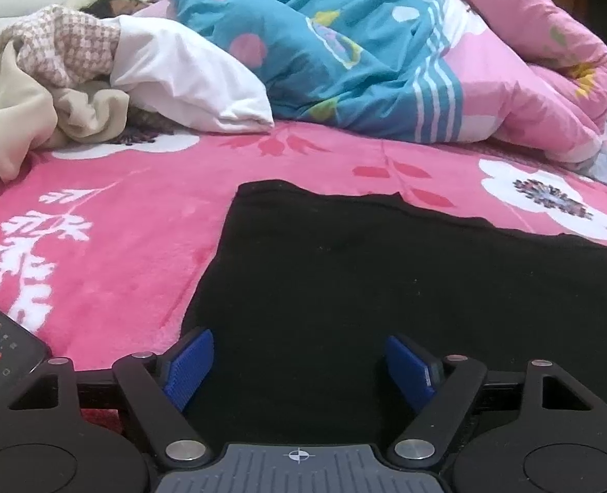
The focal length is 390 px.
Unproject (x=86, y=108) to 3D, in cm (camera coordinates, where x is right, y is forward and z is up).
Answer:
(-24.2, 36.3, 15.5)

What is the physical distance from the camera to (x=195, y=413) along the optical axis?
0.123 m

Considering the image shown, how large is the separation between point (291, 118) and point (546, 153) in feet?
1.589

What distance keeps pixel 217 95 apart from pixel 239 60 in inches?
4.38

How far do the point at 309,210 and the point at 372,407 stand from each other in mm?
159

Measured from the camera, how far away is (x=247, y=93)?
1.623ft

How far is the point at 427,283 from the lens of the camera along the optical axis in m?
0.218

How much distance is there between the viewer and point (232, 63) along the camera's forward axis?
1.586ft

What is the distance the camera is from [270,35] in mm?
512

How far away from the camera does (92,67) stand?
1.209 ft

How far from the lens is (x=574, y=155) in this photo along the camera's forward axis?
0.612 m

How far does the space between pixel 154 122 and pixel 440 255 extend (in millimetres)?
397

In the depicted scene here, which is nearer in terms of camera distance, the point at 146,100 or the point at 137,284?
the point at 137,284

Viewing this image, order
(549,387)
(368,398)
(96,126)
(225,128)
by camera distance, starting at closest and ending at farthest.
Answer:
(549,387), (368,398), (96,126), (225,128)

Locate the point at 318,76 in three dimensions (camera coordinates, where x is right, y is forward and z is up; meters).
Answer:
(0.023, 0.547, 0.258)

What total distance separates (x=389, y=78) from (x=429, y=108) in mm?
88

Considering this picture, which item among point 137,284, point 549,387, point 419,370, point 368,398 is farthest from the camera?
point 137,284

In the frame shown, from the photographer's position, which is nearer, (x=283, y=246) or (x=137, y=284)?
(x=137, y=284)

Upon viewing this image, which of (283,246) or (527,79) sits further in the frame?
(527,79)

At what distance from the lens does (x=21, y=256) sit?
0.182 m

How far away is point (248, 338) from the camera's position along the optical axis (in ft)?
0.512

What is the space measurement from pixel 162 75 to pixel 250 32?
0.180 m

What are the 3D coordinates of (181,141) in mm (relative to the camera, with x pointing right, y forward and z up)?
(-147, 442, 128)
